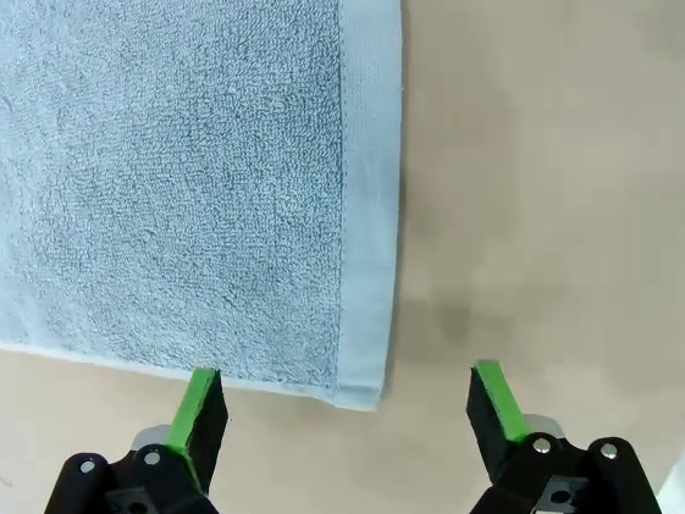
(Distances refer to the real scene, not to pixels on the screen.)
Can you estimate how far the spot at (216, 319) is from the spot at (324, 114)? 88 millimeters.
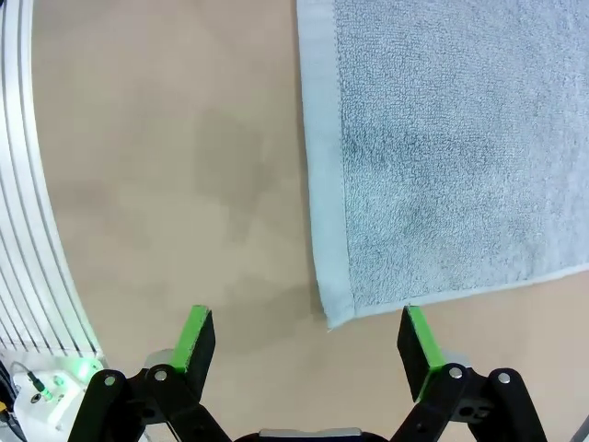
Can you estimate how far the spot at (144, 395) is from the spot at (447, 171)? 172 millimeters.
